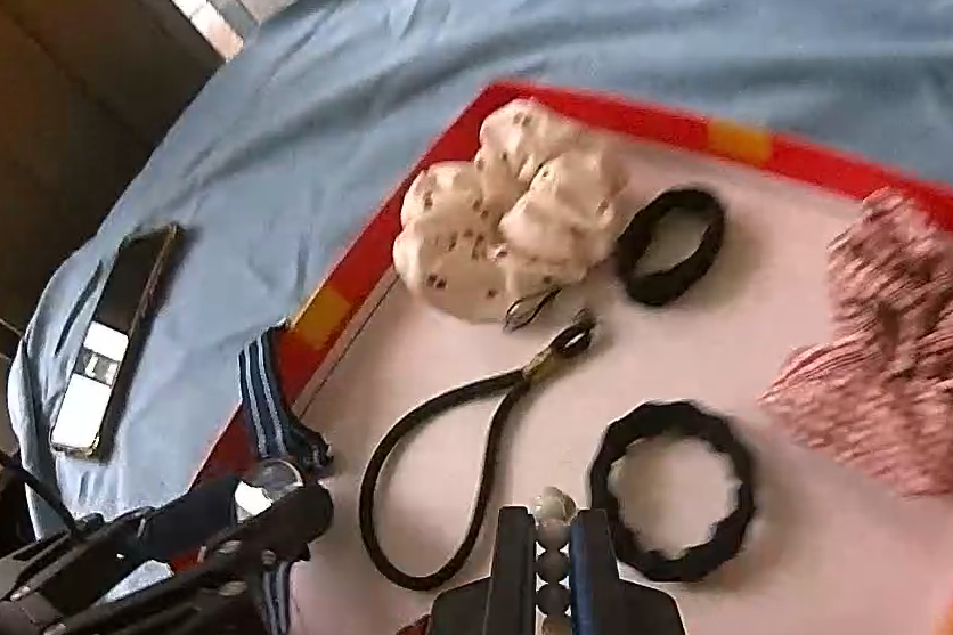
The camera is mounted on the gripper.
> Is the width of the white scrunchie @ column 511, row 225 above 12 cm?
A: No
B: Yes
A
